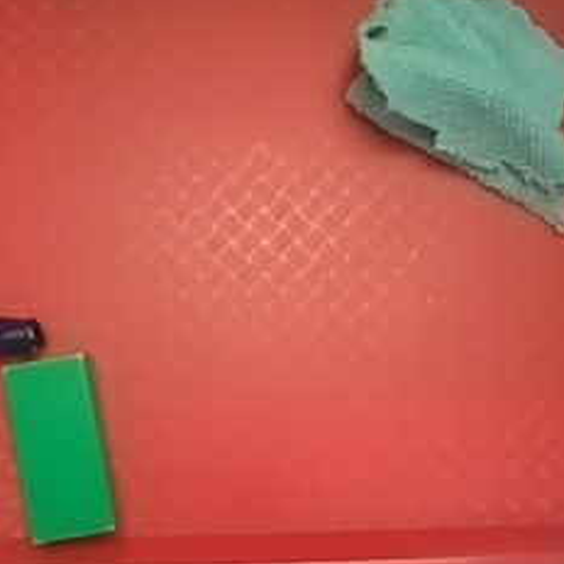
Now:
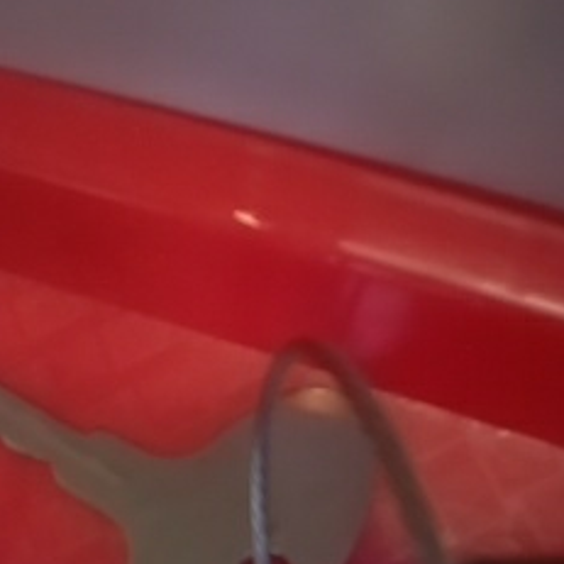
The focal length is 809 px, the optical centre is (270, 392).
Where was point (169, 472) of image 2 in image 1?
out of view
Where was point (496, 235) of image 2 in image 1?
out of view
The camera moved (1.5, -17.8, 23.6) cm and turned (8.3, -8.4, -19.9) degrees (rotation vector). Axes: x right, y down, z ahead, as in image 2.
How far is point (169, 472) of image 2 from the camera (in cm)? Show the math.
Same point in image 1: out of view, so can't triangulate
Estimated depth ≈ 8.7 cm
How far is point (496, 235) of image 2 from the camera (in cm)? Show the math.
Same point in image 1: out of view, so can't triangulate
Estimated depth ≈ 7.9 cm
